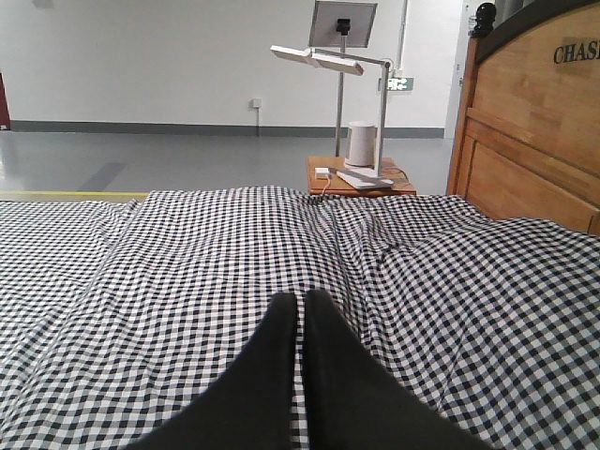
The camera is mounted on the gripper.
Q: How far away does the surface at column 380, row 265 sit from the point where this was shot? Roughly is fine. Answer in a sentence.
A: From the look of it, the surface at column 380, row 265 is 100 cm from the camera.
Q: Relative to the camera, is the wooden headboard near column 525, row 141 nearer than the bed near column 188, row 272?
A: nope
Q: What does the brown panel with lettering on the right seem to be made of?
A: Wood
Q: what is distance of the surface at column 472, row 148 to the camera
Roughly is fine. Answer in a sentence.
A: The surface at column 472, row 148 appears at a camera distance of 146 cm.
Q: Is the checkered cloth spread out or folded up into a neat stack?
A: The checkered cloth is spread out.
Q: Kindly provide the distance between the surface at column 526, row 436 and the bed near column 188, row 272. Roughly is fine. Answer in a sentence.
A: The real-world distance between the surface at column 526, row 436 and the bed near column 188, row 272 is approximately 65 cm.
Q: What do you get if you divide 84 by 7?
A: Dividing 84 by 7 gives 12.
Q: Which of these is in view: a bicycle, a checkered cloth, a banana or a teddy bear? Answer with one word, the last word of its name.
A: Cloth
